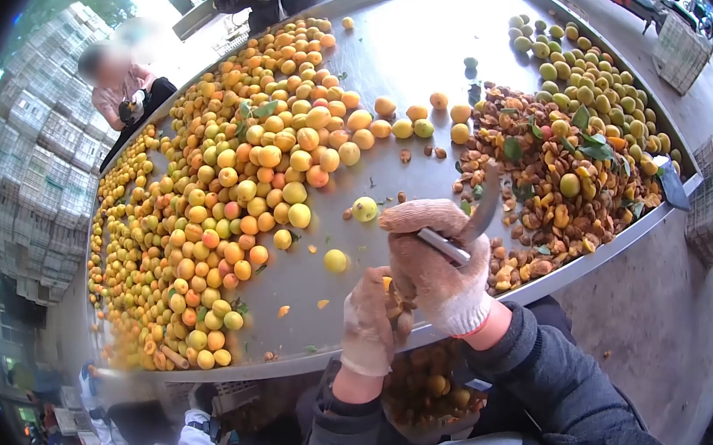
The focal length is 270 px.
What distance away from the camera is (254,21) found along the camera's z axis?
911 mm

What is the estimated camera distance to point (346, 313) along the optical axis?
0.280 m

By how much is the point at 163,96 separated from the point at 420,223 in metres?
1.464

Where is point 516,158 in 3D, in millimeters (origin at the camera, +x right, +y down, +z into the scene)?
(284, -117, 409)

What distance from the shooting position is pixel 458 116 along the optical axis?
1.547ft

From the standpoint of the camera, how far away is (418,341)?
0.328m

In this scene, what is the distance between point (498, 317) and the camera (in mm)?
203

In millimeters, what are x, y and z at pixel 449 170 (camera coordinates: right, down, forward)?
(166, -94, 456)

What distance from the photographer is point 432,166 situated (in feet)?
1.538

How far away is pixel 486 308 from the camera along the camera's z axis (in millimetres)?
204

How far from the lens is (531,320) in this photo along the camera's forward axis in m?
0.210

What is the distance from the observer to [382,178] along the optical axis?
0.488 metres

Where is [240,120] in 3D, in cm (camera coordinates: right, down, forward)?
(-28.8, -25.4, 58.6)

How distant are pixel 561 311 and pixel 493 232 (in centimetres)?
17.5
